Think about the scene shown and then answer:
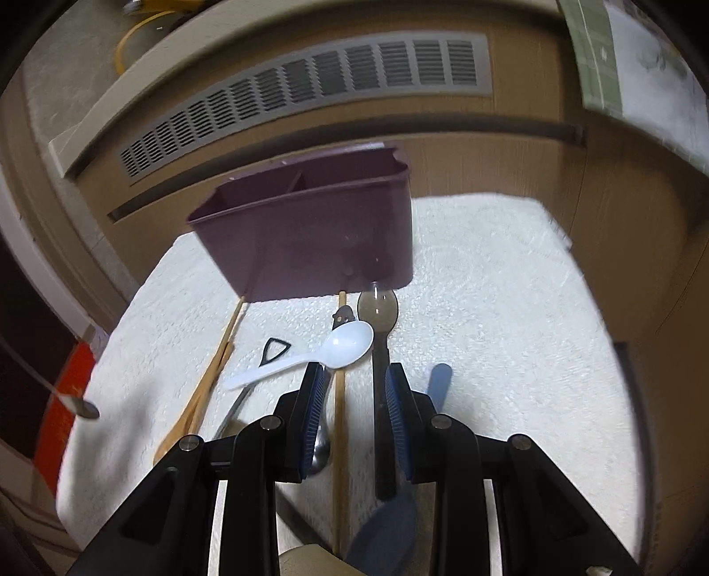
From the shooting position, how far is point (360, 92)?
244mm

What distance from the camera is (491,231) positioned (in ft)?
0.86

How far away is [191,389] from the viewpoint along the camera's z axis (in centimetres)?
20.4

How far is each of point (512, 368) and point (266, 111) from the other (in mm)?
372

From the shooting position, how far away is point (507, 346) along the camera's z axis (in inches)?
6.92

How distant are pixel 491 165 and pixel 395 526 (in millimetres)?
377

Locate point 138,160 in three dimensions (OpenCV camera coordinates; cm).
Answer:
(-36.5, -23.9, 30.9)

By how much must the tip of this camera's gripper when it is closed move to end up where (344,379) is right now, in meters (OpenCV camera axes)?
(-0.007, 0.019, 0.058)

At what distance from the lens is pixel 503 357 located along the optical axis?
0.17 metres

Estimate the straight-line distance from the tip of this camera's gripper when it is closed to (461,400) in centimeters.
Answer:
8.2

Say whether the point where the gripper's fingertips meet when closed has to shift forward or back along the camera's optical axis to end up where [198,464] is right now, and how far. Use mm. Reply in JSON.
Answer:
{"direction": "back", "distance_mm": 72}

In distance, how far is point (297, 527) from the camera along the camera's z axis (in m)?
0.12

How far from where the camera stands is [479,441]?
0.07 metres

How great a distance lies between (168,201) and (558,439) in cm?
58.5

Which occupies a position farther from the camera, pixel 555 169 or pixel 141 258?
pixel 141 258

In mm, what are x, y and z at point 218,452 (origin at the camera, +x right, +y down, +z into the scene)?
(-42, 48, 68)

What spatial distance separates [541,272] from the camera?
0.691ft

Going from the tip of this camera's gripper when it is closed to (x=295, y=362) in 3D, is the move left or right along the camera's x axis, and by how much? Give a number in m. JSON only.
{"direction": "left", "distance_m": 0.045}

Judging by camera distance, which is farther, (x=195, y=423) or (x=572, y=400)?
(x=195, y=423)

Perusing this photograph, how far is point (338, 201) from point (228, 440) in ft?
0.51

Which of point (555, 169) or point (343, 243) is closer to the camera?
point (343, 243)

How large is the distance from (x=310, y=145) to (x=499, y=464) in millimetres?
359

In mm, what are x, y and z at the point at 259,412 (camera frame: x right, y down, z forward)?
(-69, 83, 181)

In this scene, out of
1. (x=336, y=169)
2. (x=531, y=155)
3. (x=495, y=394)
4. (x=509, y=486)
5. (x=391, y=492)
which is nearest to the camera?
(x=509, y=486)

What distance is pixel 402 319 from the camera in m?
0.21

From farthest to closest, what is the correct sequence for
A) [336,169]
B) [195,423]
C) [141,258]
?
[141,258]
[336,169]
[195,423]

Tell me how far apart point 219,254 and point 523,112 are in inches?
14.67
